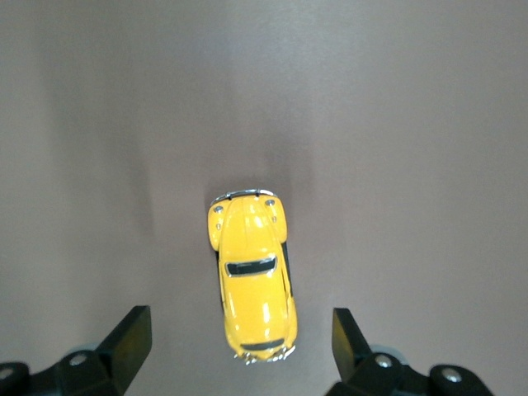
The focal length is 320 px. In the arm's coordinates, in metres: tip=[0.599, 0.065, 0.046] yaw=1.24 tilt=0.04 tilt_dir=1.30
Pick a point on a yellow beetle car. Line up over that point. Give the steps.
Yellow beetle car: pixel (246, 219)
Where the gripper would land: (245, 302)
Error right in the image ~ 0.002 m
Error up in the image ~ 0.047 m
Image right, in the arm's axes = (cos(yaw), sin(yaw)) = (cos(1.24), sin(1.24)) = (0.325, 0.946)
Image up, in the arm's axes = (-sin(yaw), cos(yaw)) = (-0.946, 0.325)
Move = error right * image right + error up * image up = 0.002 * (0.325, 0.946) + 0.047 * (-0.946, 0.325) = (-0.044, 0.017) m
Goal = tip + move = (0.599, 0.065) + (-0.044, 0.017) = (0.555, 0.082) m
Distance to move = sqrt((-0.044)**2 + 0.017**2) = 0.047 m
Already lined up (within 0.02 m)? 0.047 >= 0.02, so no
